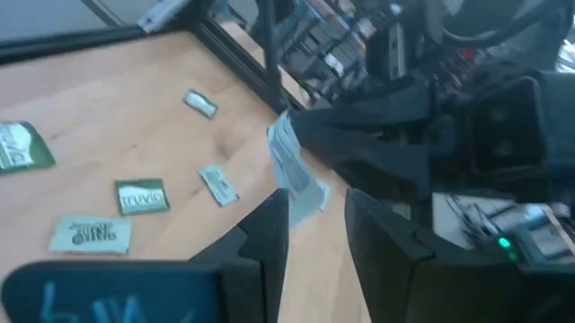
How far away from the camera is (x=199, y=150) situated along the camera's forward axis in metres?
0.41

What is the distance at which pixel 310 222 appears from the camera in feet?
1.54

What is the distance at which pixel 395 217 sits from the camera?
81 millimetres

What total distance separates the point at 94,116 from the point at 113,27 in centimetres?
18.4

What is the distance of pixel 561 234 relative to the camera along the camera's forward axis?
9.537ft

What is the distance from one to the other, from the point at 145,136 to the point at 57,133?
3.51 inches

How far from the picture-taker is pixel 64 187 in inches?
10.56

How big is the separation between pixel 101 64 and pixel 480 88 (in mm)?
422

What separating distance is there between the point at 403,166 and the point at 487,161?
0.157ft

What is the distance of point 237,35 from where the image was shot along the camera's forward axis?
67.2cm

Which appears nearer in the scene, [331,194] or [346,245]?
[346,245]

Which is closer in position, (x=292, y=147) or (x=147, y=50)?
(x=292, y=147)

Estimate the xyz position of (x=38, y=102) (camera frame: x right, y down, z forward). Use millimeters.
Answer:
(-256, -60, 298)

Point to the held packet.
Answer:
[295, 172]

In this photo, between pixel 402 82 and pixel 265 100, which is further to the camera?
pixel 265 100

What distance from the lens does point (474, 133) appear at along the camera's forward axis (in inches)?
6.67

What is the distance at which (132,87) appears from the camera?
39.1cm

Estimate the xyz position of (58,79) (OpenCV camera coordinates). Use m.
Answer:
(-0.259, -0.092, 0.328)
